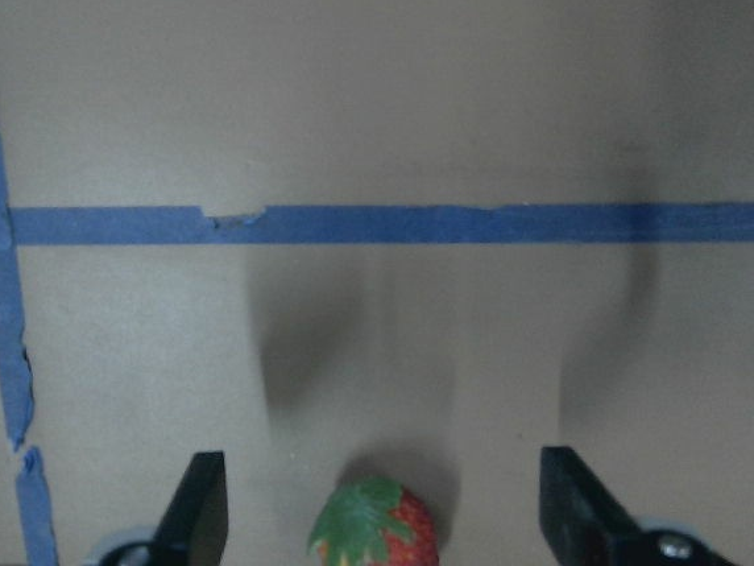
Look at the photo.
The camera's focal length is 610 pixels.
What would it take, sideways and vertically, for the arm to point at the strawberry (metres)?

Left 0.00m, down 0.01m

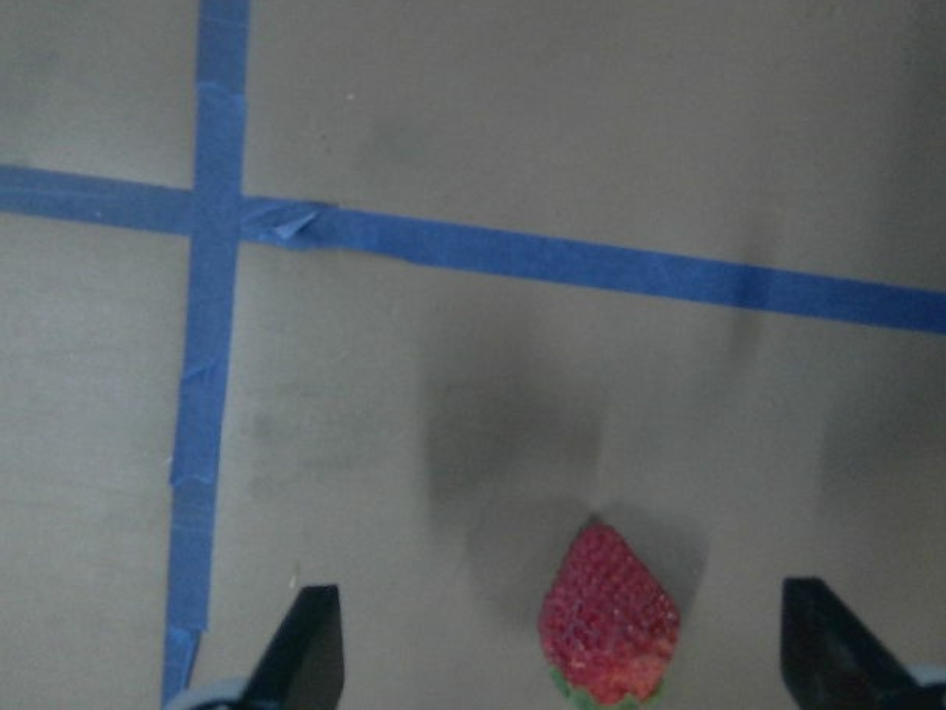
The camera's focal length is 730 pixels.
What would it take, sideways and vertically, for the arm to point at the strawberry (metres)?

Right 0.01m, down 0.00m

